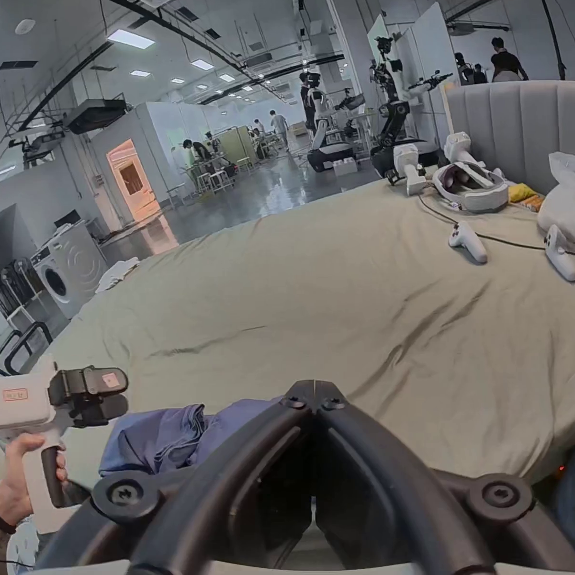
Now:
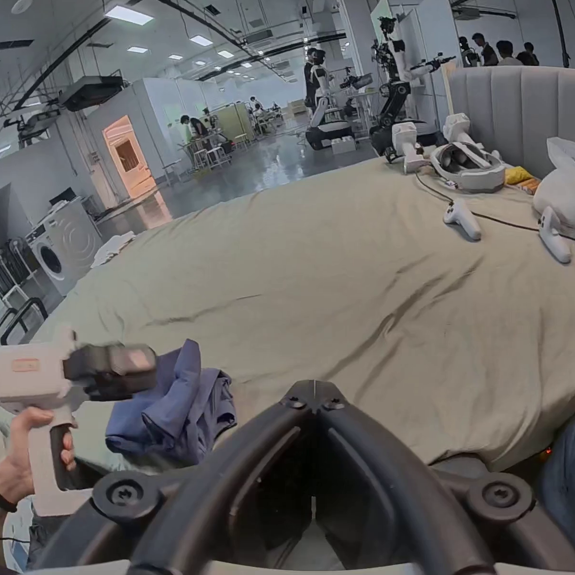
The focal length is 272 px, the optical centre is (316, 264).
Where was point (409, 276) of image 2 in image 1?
[416, 304]
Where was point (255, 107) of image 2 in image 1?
[257, 130]
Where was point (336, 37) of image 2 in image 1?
[334, 59]
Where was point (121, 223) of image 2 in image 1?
[126, 246]
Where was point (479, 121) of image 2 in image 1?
[479, 139]
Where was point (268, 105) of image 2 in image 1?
[270, 128]
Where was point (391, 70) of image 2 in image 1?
[390, 90]
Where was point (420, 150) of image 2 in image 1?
[422, 171]
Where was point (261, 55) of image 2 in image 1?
[261, 78]
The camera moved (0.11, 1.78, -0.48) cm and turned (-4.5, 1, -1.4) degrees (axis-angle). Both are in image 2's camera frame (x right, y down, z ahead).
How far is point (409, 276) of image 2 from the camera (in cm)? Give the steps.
Same point in image 1: (416, 304)
Lens distortion: small
Without the rotation = (416, 304) rotated by (4.5, -1, 1.4) degrees = (409, 285)
Disparity in y = 285 - 276 = 9 px, too small to triangulate
Depth by eye ≈ 48.3 cm
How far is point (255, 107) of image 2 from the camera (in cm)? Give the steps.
Same point in image 1: (257, 130)
Lens distortion: too large to triangulate
Depth by eye ≈ 616.5 cm
